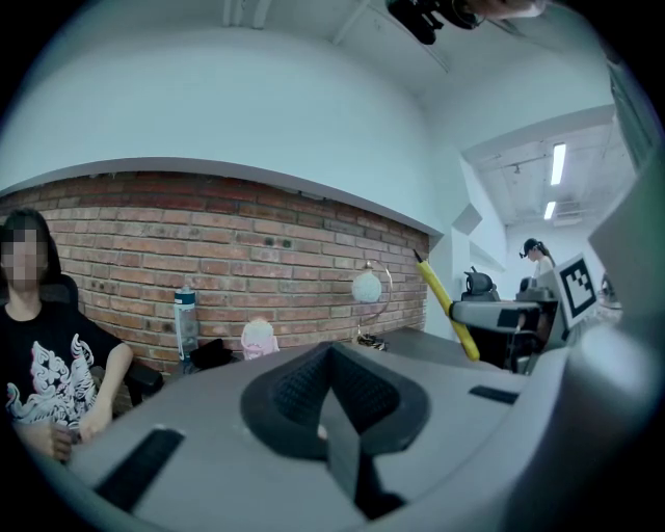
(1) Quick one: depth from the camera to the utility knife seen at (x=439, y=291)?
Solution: 17 cm
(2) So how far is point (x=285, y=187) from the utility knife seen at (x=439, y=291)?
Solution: 65 cm
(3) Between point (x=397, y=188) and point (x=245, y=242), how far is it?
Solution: 78 cm
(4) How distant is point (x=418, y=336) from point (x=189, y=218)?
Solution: 122 cm
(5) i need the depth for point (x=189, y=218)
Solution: 45 cm
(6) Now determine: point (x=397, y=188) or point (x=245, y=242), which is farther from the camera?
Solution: point (x=397, y=188)
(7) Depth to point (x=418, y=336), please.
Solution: 79 cm
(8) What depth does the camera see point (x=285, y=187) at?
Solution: 60 cm
